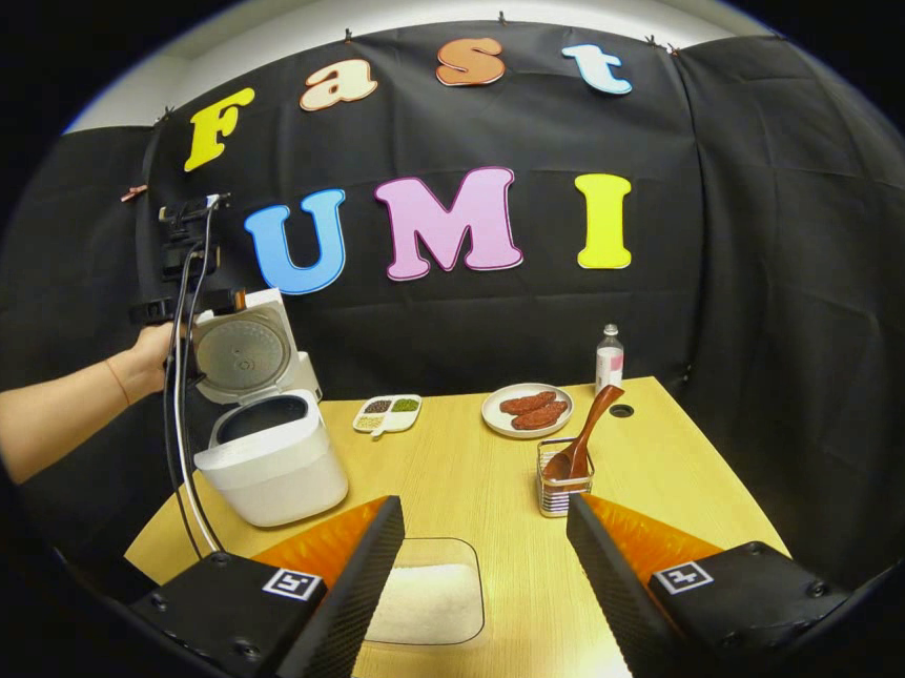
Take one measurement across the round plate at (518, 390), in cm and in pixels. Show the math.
True size ≈ 19.8 cm
Edge pixels: (481, 410), (573, 410)
Apparent size = 573 - 481 = 92 px
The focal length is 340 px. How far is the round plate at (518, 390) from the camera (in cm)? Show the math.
Distance = focal length * true size / apparent size = 340 * 19.8 / 92 = 73.2 cm
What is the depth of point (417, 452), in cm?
62.9
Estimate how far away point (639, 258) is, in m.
0.846
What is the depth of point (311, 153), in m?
0.670
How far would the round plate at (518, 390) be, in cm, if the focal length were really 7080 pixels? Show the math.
Distance = focal length * true size / apparent size = 7080 * 19.8 / 92 = 1523.7 cm
